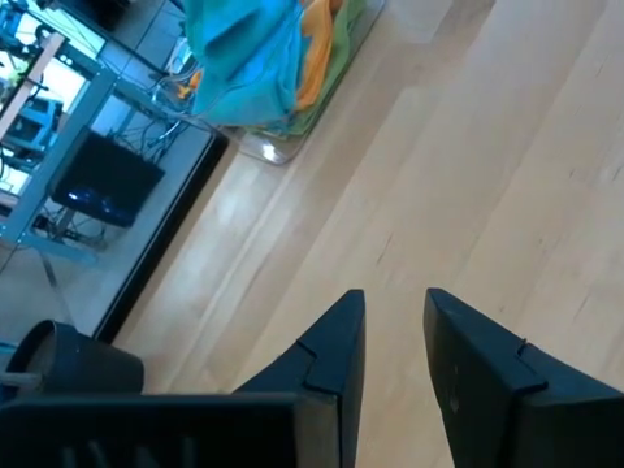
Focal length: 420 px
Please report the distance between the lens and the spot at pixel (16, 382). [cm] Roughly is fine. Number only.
42
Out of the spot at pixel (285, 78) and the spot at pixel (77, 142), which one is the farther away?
spot at pixel (77, 142)
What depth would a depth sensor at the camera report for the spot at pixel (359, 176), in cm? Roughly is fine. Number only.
38
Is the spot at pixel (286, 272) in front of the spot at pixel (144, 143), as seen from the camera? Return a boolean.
true
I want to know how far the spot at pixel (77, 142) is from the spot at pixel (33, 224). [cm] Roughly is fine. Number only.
86
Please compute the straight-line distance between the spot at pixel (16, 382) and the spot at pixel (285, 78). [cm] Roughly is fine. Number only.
39
